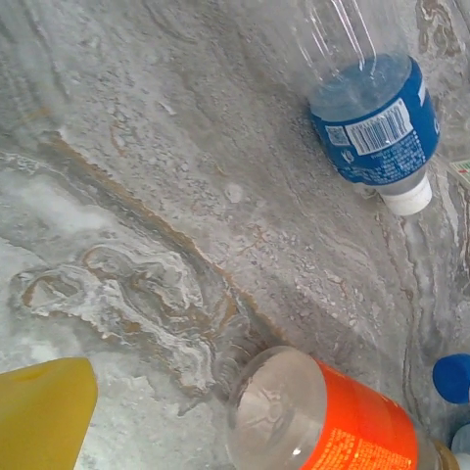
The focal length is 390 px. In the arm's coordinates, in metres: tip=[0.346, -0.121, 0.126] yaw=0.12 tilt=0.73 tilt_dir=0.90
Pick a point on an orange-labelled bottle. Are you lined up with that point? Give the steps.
Orange-labelled bottle: at (336, 420)
Spot straight below the gripper: (161, 316)
Offset right in the picture ≈ 0.056 m
Offset up in the picture ≈ -0.040 m
Picture right, in the arm's axes = (cos(yaw), sin(yaw)) = (cos(0.12), sin(0.12)) = (0.993, 0.120)
Picture up, in the arm's axes = (-sin(yaw), cos(yaw)) = (-0.120, 0.993)
Move = offset right × picture right + offset up × picture up = 0.056 × (0.993, 0.120) + (-0.040) × (-0.120, 0.993) = (0.060, -0.033) m
Goal = tip + move = (0.346, -0.121) + (0.060, -0.033) = (0.406, -0.154) m
Length of the move = √(0.060² + (-0.033)²) = 0.068 m
Lined up (within 0.02 m)? 0.068 ≥ 0.02, so no
